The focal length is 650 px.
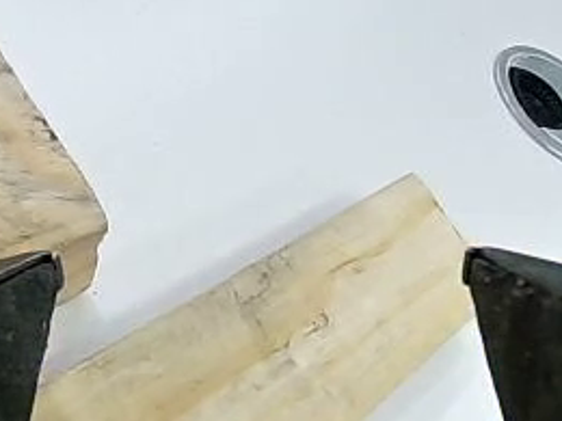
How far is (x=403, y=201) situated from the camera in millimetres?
161

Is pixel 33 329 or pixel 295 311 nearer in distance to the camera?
pixel 33 329

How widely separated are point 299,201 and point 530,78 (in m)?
0.135

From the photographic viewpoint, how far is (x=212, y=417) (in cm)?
11.2

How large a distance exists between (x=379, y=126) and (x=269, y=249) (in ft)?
0.217

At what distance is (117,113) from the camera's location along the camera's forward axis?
0.536 feet

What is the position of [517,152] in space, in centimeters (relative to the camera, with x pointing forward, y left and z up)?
(23.0, -8.2, 2.0)

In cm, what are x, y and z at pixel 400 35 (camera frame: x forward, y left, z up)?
(23.7, -4.3, 6.2)

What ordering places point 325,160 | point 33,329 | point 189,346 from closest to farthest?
point 33,329, point 189,346, point 325,160

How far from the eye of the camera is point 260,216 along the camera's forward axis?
0.165 meters

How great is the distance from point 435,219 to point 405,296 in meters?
0.027

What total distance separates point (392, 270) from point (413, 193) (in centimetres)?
2.6

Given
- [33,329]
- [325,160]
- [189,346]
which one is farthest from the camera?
[325,160]

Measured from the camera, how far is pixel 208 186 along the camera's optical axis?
0.163m

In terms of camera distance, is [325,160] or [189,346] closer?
[189,346]

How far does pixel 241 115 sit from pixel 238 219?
0.113 feet

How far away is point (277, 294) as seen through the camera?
0.131 metres

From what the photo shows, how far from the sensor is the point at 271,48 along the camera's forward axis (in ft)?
0.664

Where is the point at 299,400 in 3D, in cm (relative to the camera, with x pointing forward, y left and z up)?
(12.0, -0.3, -3.5)

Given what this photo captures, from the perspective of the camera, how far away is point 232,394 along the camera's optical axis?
4.53 inches

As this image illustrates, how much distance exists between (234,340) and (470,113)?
143 millimetres

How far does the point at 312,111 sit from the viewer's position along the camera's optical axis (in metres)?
0.195
